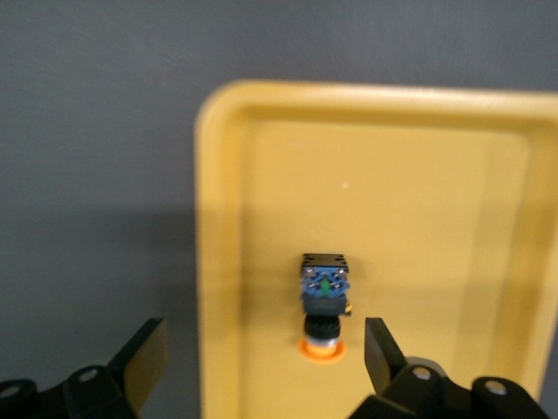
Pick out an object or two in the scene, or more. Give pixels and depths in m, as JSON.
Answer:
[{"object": "yellow button", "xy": [323, 301], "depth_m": 0.251}, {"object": "yellow tray", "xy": [418, 175], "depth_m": 0.256}]

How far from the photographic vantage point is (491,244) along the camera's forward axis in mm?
265

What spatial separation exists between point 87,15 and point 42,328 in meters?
0.267

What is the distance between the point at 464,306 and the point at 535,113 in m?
0.155

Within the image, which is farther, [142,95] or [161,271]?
[161,271]

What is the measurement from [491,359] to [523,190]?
14.5cm

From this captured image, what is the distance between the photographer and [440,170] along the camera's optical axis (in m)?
0.254

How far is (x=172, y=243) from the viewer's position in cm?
27.9

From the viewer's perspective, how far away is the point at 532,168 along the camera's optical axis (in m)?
0.249

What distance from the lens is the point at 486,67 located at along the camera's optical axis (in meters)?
0.237

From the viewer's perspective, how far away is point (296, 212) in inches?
10.51

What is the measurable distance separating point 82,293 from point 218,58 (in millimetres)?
229

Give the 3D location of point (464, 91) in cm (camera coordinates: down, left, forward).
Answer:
(-8.6, -13.2, 24.2)

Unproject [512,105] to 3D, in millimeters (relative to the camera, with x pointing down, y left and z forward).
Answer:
(-69, -150, 218)

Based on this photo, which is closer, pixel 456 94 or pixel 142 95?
pixel 456 94

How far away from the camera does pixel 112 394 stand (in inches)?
3.62

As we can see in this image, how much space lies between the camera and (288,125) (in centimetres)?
25.2
